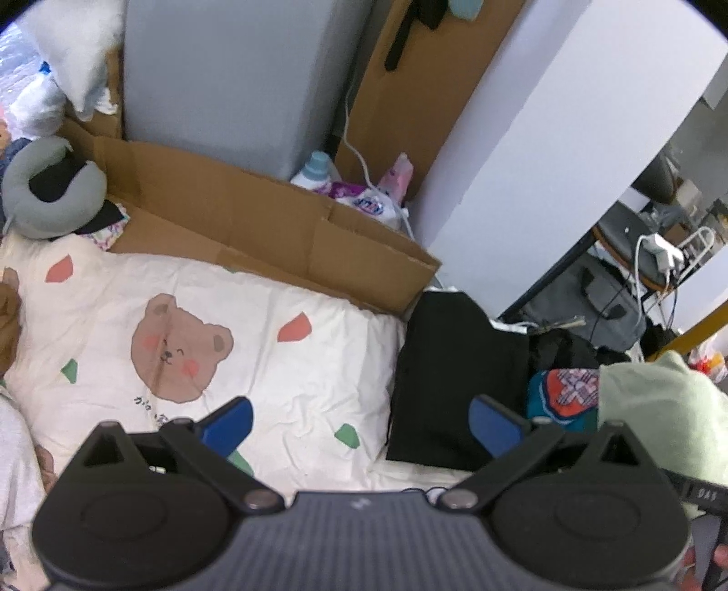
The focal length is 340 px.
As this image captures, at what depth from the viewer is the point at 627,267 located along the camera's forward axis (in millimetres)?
582

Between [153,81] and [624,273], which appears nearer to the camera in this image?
[153,81]

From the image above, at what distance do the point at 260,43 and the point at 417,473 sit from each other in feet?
2.710

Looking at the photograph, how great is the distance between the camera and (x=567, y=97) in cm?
31.6

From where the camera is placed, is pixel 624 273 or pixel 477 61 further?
pixel 624 273

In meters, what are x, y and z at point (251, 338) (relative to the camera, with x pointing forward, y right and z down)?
(0.632, -0.204, 0.030)

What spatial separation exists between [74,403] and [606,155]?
0.989 metres

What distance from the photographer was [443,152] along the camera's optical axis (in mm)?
684

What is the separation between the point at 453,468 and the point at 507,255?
407 millimetres

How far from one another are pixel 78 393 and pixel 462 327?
0.752 metres

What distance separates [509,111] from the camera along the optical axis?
395 mm

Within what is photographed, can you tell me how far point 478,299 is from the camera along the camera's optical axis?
68.3 cm

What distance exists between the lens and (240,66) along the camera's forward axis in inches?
17.45

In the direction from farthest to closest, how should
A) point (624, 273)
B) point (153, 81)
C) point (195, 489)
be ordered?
point (624, 273) > point (153, 81) > point (195, 489)

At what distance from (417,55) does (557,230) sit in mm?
465

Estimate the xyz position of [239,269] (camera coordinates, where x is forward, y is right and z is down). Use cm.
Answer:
(71.3, -26.3, -11.8)

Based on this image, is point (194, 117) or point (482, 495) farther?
point (194, 117)

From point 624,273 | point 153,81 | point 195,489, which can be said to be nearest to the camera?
point 195,489

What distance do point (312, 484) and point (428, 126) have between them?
79.0 centimetres

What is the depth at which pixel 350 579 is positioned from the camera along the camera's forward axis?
40 mm

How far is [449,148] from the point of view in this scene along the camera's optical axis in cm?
65.1

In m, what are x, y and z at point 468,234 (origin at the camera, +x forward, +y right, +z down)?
(0.562, 0.199, -0.157)

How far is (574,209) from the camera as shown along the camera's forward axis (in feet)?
1.498
